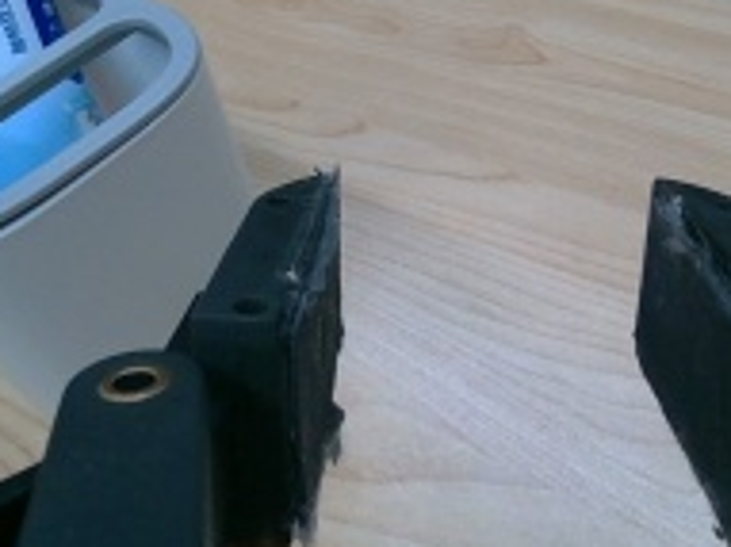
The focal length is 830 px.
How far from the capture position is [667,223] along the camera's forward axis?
93 mm

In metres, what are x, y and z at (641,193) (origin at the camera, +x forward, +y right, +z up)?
(0.272, 0.092, 0.027)

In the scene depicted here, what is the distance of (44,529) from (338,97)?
0.286m

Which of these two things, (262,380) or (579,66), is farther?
(579,66)

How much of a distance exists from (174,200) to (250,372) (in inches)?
4.38

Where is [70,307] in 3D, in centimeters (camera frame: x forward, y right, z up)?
(17.5, -6.0, -0.7)

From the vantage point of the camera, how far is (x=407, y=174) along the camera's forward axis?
297 millimetres

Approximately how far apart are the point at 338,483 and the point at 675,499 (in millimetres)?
89

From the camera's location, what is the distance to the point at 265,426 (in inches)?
3.05

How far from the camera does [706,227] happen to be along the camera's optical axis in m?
0.087

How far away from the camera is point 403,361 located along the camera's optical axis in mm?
252

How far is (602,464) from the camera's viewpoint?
0.722 feet

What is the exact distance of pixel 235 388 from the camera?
0.251 ft

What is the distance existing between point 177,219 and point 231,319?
113 millimetres

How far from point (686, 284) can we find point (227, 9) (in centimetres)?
33.3

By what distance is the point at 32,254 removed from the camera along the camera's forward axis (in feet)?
0.527

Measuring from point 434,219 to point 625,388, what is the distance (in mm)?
87

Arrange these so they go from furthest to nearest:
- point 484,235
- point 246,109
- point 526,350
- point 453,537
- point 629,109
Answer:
point 246,109, point 629,109, point 484,235, point 526,350, point 453,537

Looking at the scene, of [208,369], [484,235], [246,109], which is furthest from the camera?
[246,109]

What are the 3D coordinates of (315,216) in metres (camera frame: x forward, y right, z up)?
(0.096, -0.006, 0.007)

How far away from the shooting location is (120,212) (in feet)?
0.557

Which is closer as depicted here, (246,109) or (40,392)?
(40,392)

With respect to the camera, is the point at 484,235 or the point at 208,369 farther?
the point at 484,235
